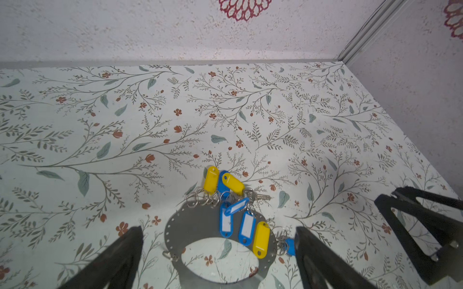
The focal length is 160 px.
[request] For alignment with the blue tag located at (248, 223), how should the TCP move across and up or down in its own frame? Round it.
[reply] right 5 cm / down 14 cm
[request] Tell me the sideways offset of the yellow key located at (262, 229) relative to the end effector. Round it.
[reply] right 8 cm
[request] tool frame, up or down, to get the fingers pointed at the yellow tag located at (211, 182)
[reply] down
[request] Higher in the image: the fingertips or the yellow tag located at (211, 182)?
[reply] the yellow tag located at (211, 182)
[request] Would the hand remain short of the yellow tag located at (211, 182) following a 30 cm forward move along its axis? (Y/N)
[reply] N
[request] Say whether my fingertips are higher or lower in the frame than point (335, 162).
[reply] lower
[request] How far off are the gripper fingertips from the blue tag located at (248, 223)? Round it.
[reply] 19 cm
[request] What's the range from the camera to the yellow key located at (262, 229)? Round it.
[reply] 26 cm
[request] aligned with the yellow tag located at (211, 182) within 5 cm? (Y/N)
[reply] N
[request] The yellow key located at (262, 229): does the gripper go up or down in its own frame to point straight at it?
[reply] down
